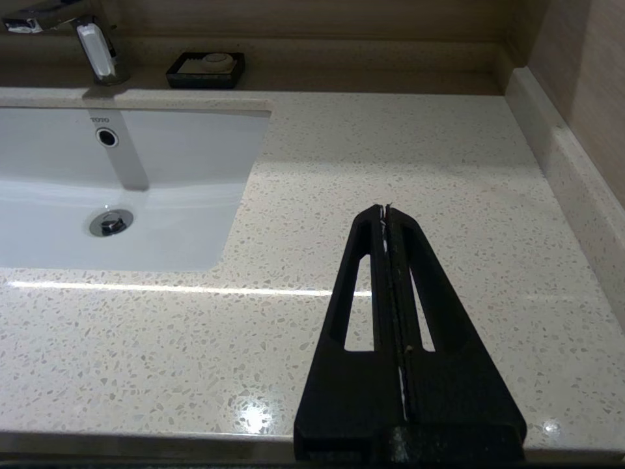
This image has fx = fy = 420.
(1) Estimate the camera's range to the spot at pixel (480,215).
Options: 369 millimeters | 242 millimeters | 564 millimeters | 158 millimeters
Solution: 369 millimeters
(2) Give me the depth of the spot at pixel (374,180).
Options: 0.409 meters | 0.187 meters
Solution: 0.409 meters
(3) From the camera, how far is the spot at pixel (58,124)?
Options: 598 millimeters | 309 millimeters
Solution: 598 millimeters
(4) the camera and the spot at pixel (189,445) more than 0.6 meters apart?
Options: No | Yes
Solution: No
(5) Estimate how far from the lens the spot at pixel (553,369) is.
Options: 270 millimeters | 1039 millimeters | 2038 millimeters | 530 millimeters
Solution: 270 millimeters
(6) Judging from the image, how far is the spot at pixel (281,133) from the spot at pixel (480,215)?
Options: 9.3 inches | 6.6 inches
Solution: 9.3 inches
